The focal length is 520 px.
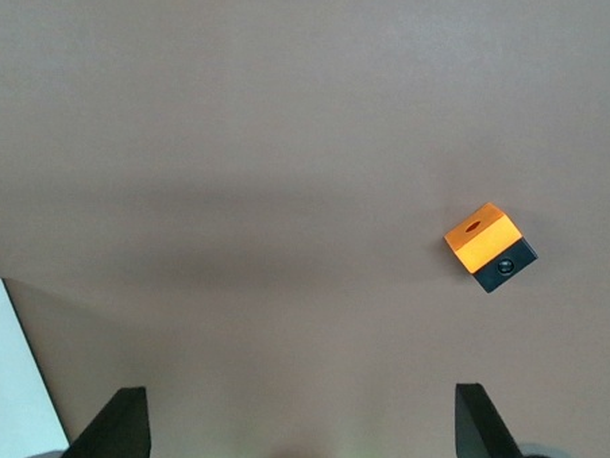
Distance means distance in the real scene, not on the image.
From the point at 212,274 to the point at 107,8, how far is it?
35.2 cm

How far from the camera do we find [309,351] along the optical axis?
2.334ft

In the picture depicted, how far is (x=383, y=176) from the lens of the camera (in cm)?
64.3

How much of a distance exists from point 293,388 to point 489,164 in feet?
1.297

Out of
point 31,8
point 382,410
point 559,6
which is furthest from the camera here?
point 382,410

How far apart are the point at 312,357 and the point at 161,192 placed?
0.294m

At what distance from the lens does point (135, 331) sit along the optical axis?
728mm

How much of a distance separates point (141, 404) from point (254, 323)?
1.839ft

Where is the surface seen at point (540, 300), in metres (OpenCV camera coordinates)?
(0.305, 0.093, 0.662)

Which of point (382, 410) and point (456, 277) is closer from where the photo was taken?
point (456, 277)

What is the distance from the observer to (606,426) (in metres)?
0.696

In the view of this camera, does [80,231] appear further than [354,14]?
Yes

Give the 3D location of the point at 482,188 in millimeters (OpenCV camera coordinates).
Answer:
(221, -50, 635)

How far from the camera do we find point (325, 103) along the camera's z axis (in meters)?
0.629

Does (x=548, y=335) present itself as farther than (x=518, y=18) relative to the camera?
Yes

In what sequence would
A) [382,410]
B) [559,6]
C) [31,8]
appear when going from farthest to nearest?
[382,410], [31,8], [559,6]

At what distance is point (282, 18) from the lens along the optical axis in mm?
609

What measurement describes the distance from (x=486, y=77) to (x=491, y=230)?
0.604 feet

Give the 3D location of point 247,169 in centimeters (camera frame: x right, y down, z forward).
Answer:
(-7.1, -7.5, 65.9)

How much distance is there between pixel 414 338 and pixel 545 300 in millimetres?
176

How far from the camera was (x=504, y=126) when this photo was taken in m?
0.613

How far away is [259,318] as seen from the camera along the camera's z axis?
706mm

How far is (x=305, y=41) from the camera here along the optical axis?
61.3 cm
